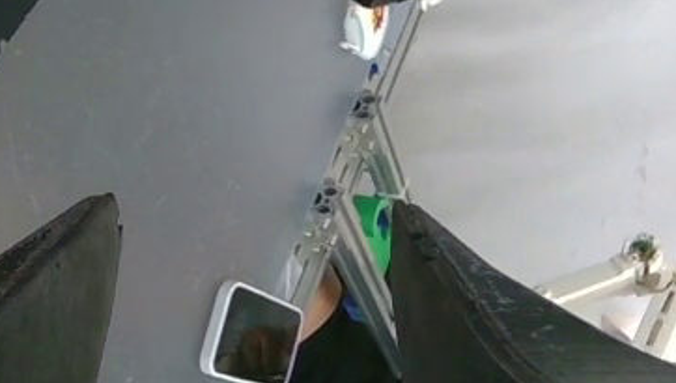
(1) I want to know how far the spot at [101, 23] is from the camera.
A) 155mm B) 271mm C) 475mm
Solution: C
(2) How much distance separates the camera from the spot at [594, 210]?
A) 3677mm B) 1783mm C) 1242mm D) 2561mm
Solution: B
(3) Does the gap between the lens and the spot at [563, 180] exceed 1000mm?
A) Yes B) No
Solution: A
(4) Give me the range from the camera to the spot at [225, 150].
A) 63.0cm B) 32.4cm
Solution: A
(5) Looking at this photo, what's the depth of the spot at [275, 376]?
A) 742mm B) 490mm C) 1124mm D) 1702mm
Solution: A
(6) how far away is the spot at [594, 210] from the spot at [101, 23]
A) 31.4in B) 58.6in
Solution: B
